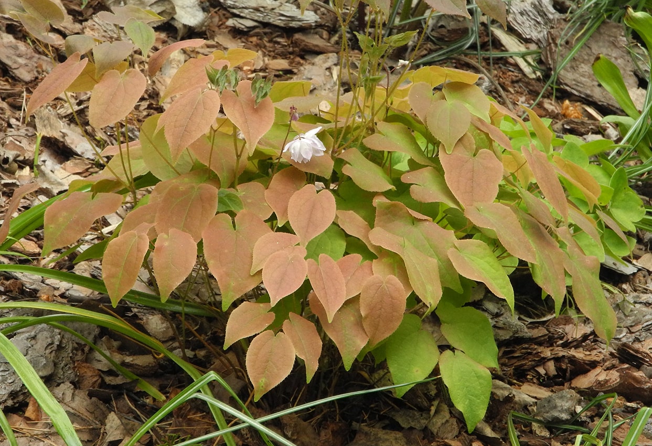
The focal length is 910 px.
Could you tell me the width of the white flower (cm)? Format: JSON
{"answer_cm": 3.0}
Is the breadth of the green leaf near (x=410, y=353) smaller than 9.9 cm? Format: JSON
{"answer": true}
Compute the real length of the pink leaf near (x=233, y=252). (in cm) Format: JSON
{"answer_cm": 8.9}
how long is the thing, the green leaf near (x=410, y=353)
(in cm) Format: JSON
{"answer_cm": 7.6}
